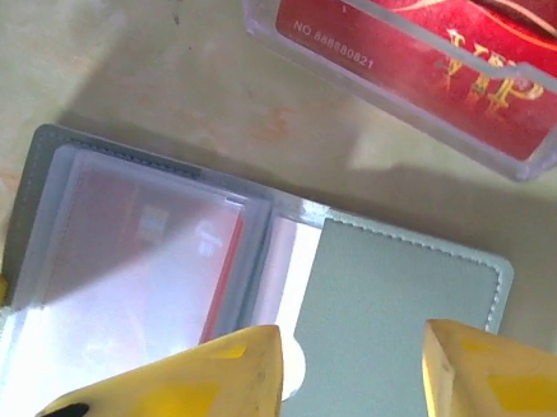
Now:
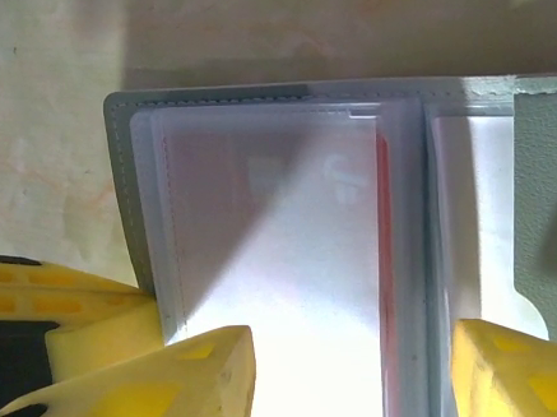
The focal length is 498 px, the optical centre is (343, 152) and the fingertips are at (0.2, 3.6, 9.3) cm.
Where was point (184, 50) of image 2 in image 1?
[119, 104]
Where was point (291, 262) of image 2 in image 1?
[148, 286]
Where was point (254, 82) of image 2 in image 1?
[164, 154]
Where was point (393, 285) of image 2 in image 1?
[216, 317]
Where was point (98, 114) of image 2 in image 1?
[22, 118]
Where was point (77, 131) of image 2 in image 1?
out of view
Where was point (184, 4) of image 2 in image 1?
[134, 74]
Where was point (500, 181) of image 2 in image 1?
[303, 266]
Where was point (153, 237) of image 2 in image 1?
[36, 241]
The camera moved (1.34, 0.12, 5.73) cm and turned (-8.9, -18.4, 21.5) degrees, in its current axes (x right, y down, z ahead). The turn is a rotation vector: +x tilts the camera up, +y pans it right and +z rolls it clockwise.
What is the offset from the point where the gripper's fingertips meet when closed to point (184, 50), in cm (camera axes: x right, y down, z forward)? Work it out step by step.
In image 1: (119, 104)
Lens distortion: small
Corrected for the turn = (119, 104) rotated by (8.9, 18.4, -21.5) degrees = (272, 85)
Shift in x = 272 − 184 = 88 px
Pixels from centre = 272 − 343 = -71 px
Depth = (focal length × move right − pixels from centre × move ahead) / shift = (498 × 1.34 − (-71) × 5.73) / 88 = (667.32 − (-406.83)) / 88 = 1074.15 / 88 = 12.2 cm
Right of the camera = (x − centre x) × depth / focal length = (184 − 343) × 12.2 / 498 = -3.9 cm
Down from the camera = (y − centre y) × depth / focal length = (50 − 152) × 12.2 / 498 = -2.5 cm
From the fingertips = (right, down, depth) − fingertips = (-3.9, -2.5, 12.2) − (0.2, 3.6, 9.3) = (-4.1, -6.1, 2.9) cm
Between the fingers? no
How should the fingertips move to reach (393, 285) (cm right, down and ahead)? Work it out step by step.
In image 1: (216, 317)
Lens distortion: small
Corrected for the turn = (216, 317) rotated by (8.9, 18.4, -21.5) degrees = (429, 238)
Shift in y = 238 − 285 = -47 px
Pixels from centre = 238 − 152 = 86 px
Depth = (focal length × move down − pixels from centre × move ahead) / shift = (498 × 0.12 − 86 × 5.73) / (-47) = (59.76 − 492.78) / (-47) = -433.02 / (-47) = 9.2 cm
Right of the camera = (x − centre x) × depth / focal length = (393 − 343) × 9.2 / 498 = 0.9 cm
Down from the camera = (y − centre y) × depth / focal length = (285 − 152) × 9.2 / 498 = 2.5 cm
From the fingertips = (right, down, depth) − fingertips = (0.9, 2.5, 9.2) − (0.2, 3.6, 9.3) = (0.7, -1.1, -0.1) cm
Between the fingers? maybe
